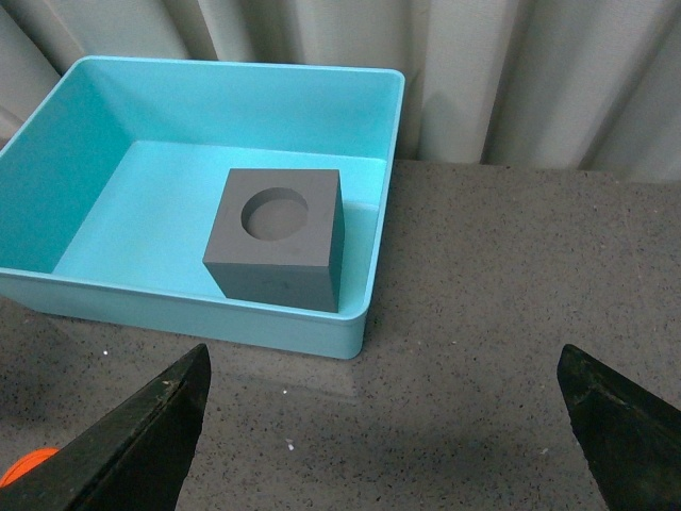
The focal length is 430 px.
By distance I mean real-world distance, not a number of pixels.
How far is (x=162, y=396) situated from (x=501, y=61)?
369 millimetres

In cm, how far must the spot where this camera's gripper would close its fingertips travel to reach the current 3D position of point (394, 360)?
23.8

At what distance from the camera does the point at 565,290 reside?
0.35 metres

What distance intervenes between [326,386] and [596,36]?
347 millimetres

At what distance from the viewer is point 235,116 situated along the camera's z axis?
1.417 ft

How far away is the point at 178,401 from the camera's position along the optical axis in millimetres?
82

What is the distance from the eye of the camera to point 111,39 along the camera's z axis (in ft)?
1.28

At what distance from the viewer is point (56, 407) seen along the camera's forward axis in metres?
0.33

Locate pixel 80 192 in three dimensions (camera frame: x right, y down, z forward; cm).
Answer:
(-25.9, -6.8, 41.7)

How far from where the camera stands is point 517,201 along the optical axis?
40.5 cm

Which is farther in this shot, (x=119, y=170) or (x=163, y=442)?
(x=119, y=170)

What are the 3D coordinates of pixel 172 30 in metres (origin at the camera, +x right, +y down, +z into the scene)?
(-0.153, -0.210, 0.382)

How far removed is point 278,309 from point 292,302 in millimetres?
84

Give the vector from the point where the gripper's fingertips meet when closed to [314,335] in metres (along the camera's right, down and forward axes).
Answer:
(-0.026, 0.028, 0.187)

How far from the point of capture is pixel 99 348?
352mm

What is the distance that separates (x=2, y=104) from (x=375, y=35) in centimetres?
38.9

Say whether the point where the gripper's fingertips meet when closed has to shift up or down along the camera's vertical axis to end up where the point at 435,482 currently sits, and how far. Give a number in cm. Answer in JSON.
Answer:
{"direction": "down", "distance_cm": 12.7}

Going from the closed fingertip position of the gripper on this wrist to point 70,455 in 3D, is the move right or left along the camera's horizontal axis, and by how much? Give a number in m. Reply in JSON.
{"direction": "left", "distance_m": 0.050}

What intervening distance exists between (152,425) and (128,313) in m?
0.28

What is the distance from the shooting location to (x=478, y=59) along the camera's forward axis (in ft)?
1.13

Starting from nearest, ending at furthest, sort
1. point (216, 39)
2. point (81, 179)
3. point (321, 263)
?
point (321, 263), point (216, 39), point (81, 179)

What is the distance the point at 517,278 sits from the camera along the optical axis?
0.36 meters

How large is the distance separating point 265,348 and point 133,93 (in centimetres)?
29.8

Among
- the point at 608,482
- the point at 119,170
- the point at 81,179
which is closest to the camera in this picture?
the point at 608,482

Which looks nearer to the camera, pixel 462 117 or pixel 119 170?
pixel 462 117

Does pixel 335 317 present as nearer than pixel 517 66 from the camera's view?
Yes

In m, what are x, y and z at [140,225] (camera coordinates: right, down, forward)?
(-0.199, -0.035, 0.419)
